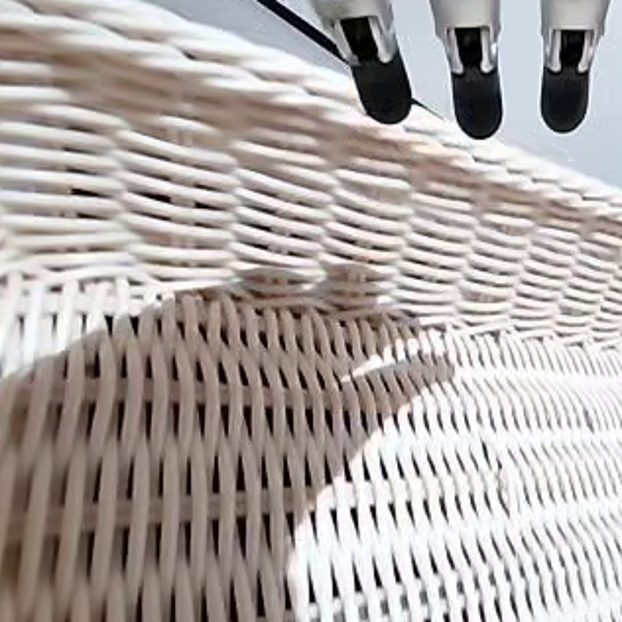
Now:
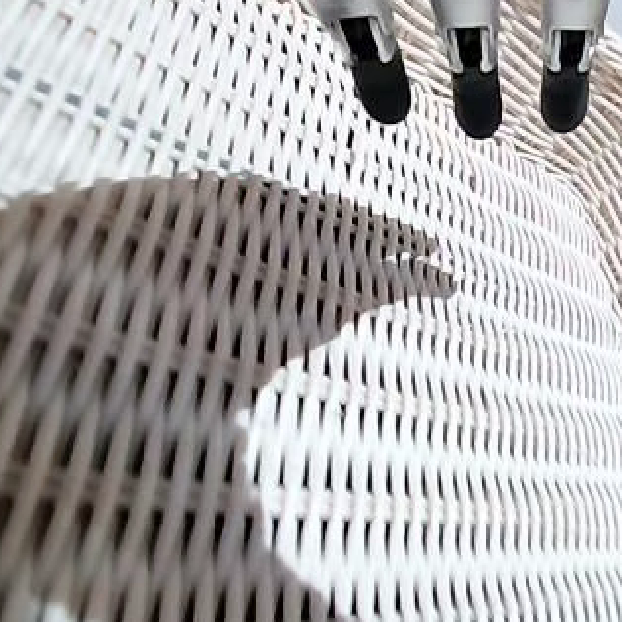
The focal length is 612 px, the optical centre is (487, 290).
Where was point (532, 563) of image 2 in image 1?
out of view
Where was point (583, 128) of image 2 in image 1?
out of view
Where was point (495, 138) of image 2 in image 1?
[576, 343]
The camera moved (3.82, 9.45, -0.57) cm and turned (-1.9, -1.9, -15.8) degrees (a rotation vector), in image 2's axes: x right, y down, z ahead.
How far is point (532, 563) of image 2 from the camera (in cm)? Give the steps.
Same point in image 1: out of view, so can't triangulate
Depth by eye ≈ 16.8 cm
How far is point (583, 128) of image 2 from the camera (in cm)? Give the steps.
Same point in image 1: out of view, so can't triangulate
Depth by eye ≈ 29.4 cm
